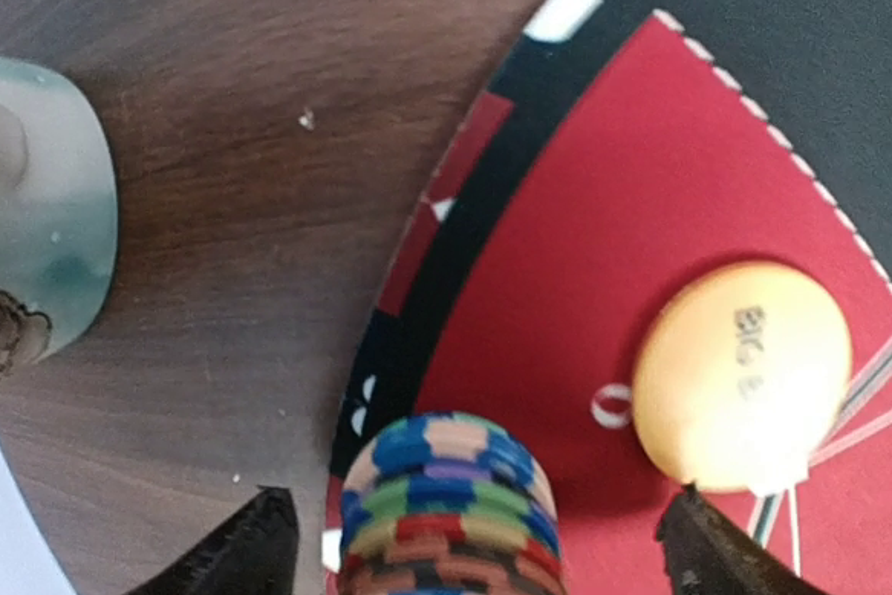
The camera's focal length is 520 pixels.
**How far off is the yellow disc from whoever took this picture? Round it.**
~9 centimeters.

**Please say if the yellow disc is on the left or right of the tool.**
Right.

**Teleop question: on the wrist feed, do I drive up or down to aim at the yellow disc?**
Up.

